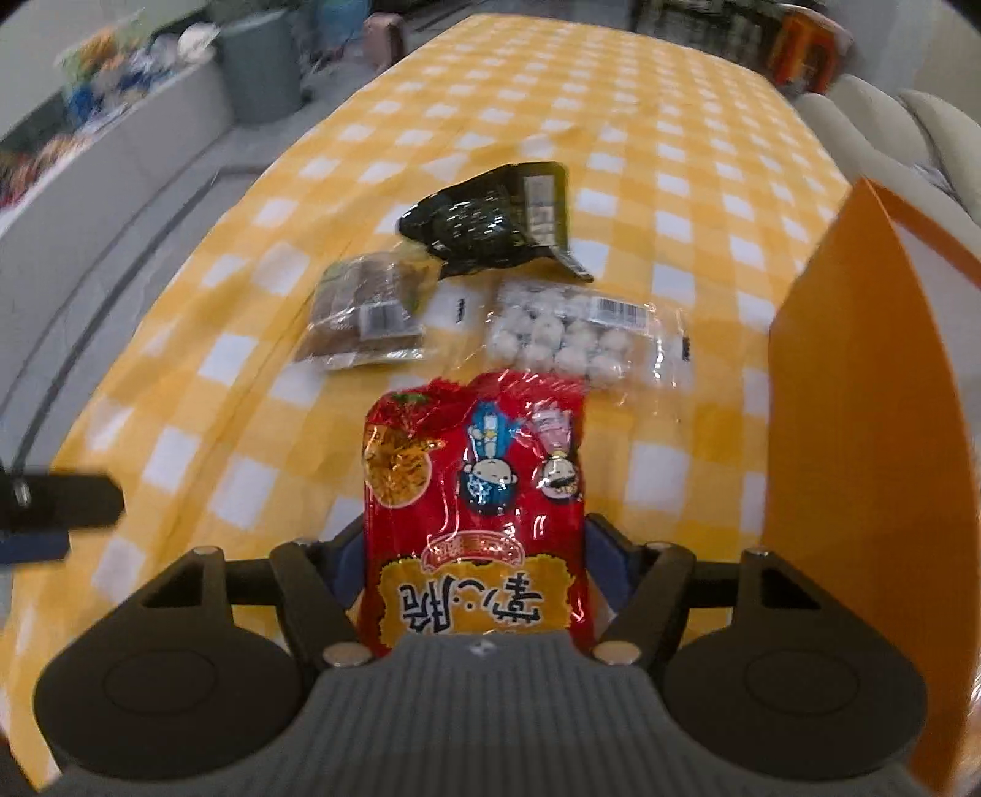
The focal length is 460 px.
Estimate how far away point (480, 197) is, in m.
0.22
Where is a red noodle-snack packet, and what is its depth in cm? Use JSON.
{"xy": [471, 471], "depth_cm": 11.9}
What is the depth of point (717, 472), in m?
0.19
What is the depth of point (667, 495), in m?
0.18
